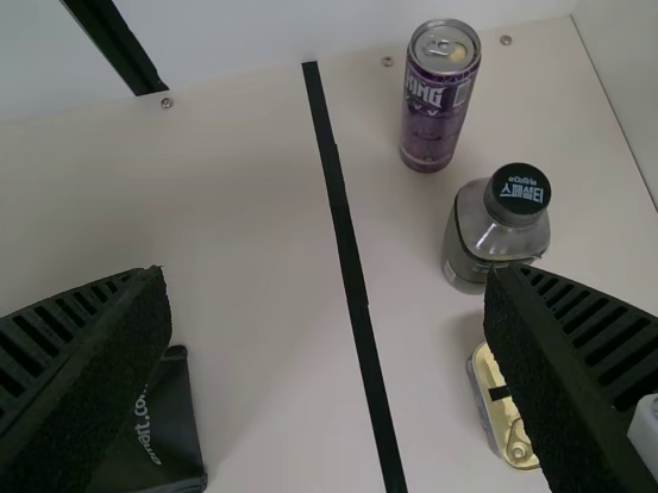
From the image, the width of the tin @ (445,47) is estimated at 5.3 cm.
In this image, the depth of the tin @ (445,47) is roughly 35.3 cm.
